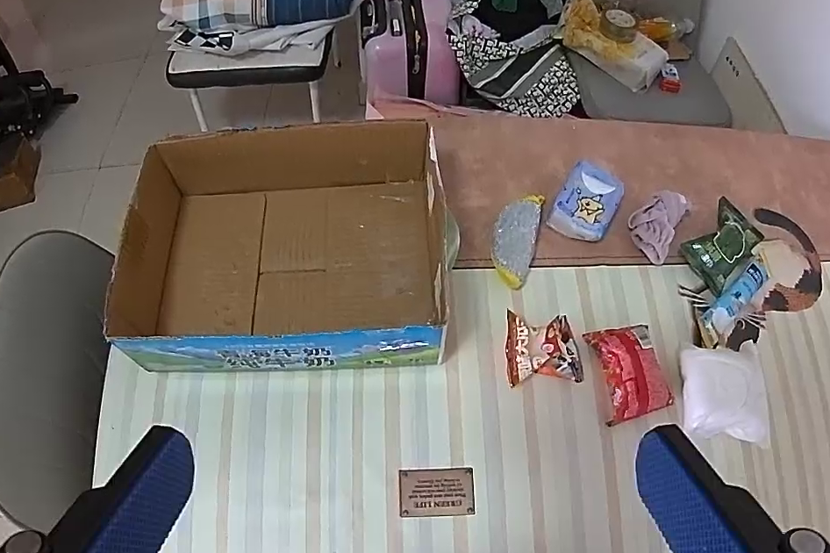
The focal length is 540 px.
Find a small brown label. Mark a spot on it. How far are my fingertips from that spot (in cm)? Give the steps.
Where the fingertips would meet: at (412, 411), depth ~ 13.1 cm
Small brown label: at (436, 493), depth ~ 49.5 cm
Ahead = object depth - fingertip depth = 49.5 - 13.1 = 36.4 cm
Right of the fingertips ~ 2.2 cm
Down from the fingertips ~ 18.3 cm
Straight-line distance = sqrt(ahead**2 + right**2 + down**2) = sqrt(36.4**2 + 2.2**2 + 18.3**2) = 40.8 cm
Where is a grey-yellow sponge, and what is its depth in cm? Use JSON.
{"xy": [518, 237], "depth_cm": 59.9}
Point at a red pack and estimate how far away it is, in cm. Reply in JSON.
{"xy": [629, 373], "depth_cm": 51.6}
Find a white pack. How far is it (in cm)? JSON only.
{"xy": [724, 392], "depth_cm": 48.4}
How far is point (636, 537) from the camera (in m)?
0.466
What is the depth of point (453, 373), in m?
0.553
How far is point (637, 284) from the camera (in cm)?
60.5
